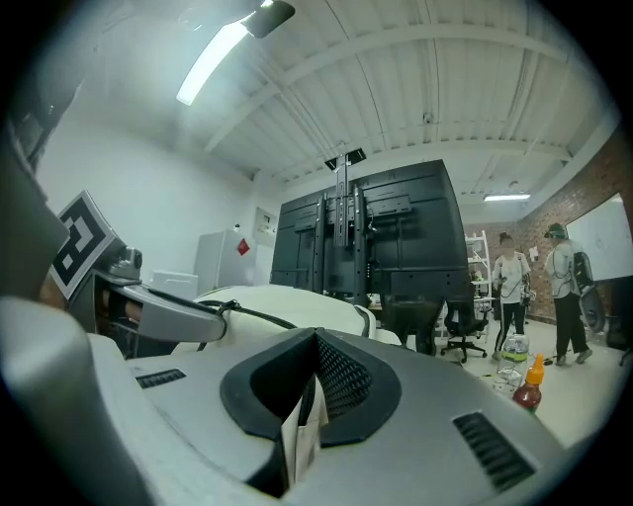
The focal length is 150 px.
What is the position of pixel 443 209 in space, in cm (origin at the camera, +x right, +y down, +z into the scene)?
(59.6, -20.5, 55.8)

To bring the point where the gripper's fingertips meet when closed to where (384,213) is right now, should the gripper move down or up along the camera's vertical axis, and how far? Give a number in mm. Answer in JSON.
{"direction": "up", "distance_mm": 230}

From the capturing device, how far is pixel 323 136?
1.796 meters

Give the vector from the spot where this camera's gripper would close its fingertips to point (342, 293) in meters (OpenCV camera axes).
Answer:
(0.142, 0.149, 0.623)

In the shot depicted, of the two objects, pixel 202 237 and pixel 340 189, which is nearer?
pixel 340 189

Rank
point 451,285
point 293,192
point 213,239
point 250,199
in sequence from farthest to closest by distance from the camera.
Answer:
point 293,192
point 250,199
point 213,239
point 451,285

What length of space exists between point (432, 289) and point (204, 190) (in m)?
2.531

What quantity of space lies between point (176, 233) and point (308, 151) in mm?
2164

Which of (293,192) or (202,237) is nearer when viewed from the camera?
(202,237)

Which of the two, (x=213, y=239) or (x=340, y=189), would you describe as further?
(x=213, y=239)

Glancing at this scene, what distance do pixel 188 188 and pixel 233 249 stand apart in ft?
3.675

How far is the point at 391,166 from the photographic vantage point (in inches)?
74.65

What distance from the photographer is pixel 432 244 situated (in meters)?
0.557

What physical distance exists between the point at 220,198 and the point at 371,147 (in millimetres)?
2364

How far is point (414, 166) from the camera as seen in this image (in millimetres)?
678

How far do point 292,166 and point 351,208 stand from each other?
86.02 inches

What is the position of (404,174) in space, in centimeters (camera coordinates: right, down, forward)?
(48.6, -43.3, 69.9)

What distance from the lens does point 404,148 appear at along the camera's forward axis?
5.883 ft

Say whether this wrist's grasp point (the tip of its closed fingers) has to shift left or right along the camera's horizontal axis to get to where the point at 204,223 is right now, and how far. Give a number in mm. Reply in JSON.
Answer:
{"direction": "left", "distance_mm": 1452}

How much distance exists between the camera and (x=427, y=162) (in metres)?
0.643

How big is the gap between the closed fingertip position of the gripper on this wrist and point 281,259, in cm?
101.4

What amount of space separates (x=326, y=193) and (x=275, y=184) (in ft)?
6.804

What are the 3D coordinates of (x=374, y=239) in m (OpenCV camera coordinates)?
(0.290, -0.066, 0.711)

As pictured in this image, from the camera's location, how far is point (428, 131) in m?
1.428

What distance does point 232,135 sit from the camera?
1678 millimetres

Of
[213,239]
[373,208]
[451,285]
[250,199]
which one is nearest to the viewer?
[451,285]

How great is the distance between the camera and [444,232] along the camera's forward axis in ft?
1.768
